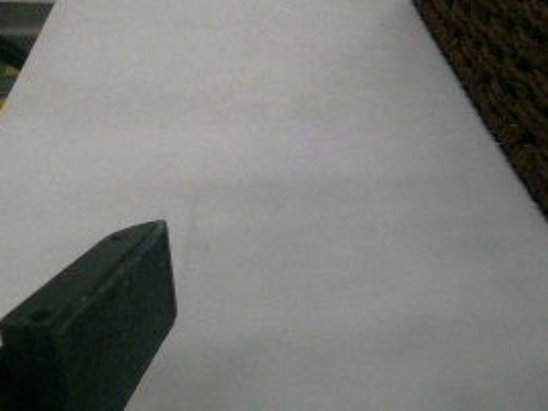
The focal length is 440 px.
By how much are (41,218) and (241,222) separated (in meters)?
0.076

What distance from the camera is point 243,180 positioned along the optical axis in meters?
0.191

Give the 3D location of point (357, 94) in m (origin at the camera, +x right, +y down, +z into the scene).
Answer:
(0.045, -0.059, 0.233)

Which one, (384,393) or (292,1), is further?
(292,1)

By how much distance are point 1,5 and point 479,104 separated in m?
1.498

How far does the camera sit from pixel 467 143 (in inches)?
8.15

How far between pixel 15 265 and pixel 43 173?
46 millimetres

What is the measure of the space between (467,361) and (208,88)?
17.7 centimetres

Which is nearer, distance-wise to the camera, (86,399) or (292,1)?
(86,399)

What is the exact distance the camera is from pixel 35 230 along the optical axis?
6.90 inches

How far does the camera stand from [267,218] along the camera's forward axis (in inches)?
6.98

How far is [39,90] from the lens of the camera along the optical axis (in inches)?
9.21

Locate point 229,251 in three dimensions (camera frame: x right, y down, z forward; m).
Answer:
(-0.016, 0.017, 0.167)

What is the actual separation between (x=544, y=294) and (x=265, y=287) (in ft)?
0.335

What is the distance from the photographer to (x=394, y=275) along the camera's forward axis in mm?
158

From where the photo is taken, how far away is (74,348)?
6.7 centimetres

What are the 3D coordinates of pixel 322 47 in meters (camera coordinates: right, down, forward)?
(0.030, -0.094, 0.263)

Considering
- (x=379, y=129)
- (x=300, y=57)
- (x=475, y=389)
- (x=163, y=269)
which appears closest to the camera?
(x=163, y=269)

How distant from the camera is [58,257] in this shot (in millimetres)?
167

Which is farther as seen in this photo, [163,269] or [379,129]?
[379,129]

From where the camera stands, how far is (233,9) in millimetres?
292

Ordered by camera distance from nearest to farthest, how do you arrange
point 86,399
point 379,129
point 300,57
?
point 86,399
point 379,129
point 300,57

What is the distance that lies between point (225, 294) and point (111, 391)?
0.081 metres
